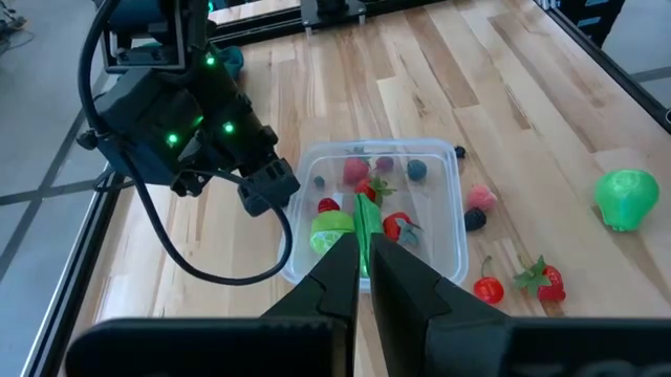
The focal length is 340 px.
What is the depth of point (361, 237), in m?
0.360
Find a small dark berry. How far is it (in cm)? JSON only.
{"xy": [474, 216], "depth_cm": 36.9}
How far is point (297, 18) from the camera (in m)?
0.730
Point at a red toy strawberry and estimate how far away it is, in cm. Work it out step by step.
Position in the image: (539, 279)
Edges: (533, 295), (556, 268)
Apparent size = sqrt((556 - 533)^2 + (295 - 268)^2) = 35 px
True size: about 3.3 cm
Depth = focal length * true size / apparent size = 340 * 3.3 / 35 = 32.1 cm
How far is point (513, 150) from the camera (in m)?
0.436
